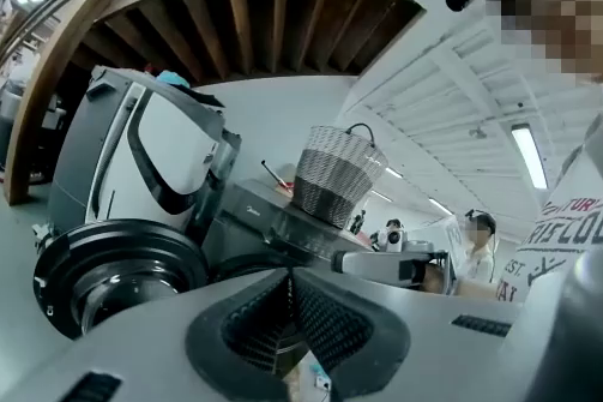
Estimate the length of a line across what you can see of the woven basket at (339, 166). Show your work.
Real size ≈ 37.4 cm
Edge pixels: (302, 152), (371, 186)
Size in pixels = √((371 - 302)² + (186 - 152)²) = 77 px
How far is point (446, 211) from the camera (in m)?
4.49
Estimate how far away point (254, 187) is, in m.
0.71
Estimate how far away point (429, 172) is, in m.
3.37
